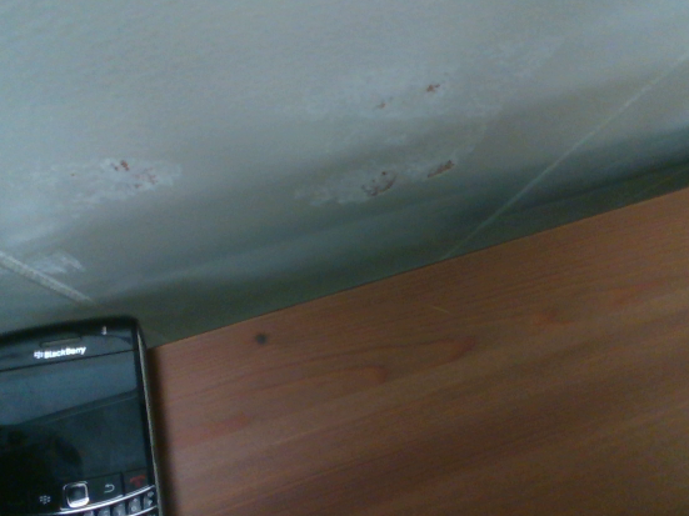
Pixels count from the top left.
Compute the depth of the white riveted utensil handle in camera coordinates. no white riveted utensil handle in view
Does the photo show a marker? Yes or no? no
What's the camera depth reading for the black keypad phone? 27.2 cm
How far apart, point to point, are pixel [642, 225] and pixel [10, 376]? 26.4 cm
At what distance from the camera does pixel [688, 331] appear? 33.0 cm
